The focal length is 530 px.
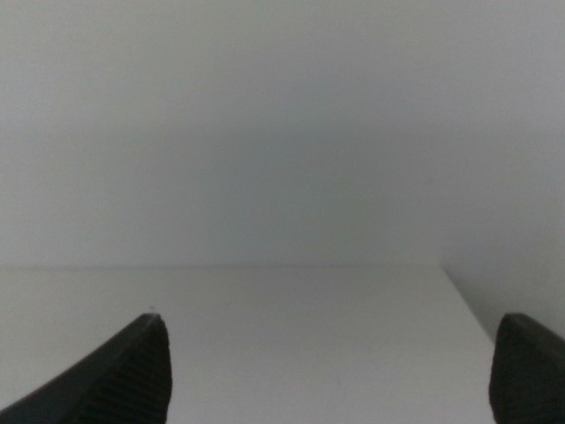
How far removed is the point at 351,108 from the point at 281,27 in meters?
0.118

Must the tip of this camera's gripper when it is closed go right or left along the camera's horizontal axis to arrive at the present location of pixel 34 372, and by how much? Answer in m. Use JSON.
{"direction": "left", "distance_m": 0.226}

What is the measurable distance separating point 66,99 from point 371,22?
346 millimetres

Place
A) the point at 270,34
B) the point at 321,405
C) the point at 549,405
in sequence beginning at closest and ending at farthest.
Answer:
the point at 549,405 → the point at 321,405 → the point at 270,34

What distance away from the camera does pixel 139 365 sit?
101 mm

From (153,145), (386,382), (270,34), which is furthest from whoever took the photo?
(153,145)

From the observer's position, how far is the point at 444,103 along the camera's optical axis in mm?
611

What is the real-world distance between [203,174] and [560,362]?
0.570m

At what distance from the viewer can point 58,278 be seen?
0.637 meters

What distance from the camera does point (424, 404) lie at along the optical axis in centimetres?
43.3

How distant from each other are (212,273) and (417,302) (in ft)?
0.807

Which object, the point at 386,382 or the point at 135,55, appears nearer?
the point at 386,382

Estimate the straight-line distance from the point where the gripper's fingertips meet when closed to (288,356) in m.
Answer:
0.396

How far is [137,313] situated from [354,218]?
0.279 meters

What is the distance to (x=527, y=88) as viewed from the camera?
0.606 m

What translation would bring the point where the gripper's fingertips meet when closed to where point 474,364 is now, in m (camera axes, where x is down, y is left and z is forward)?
(0.109, -0.166, 0.367)

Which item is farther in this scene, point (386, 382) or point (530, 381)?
point (386, 382)

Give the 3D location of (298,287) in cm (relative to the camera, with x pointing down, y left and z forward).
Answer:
(8.9, -1.9, 62.7)

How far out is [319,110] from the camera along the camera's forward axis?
2.008 feet

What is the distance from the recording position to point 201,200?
0.650 metres

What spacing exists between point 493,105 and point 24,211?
0.567 meters

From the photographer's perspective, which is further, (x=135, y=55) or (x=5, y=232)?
(x=5, y=232)

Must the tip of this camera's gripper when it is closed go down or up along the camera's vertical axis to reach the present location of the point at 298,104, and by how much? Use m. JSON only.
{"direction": "up", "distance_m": 0.155}

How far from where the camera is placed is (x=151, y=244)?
66.9 centimetres

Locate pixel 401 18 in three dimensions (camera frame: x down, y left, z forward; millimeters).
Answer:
(-210, -130, 576)

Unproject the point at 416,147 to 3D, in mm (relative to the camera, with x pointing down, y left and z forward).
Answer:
(-77, -159, 630)

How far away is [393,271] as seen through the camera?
66.4 centimetres
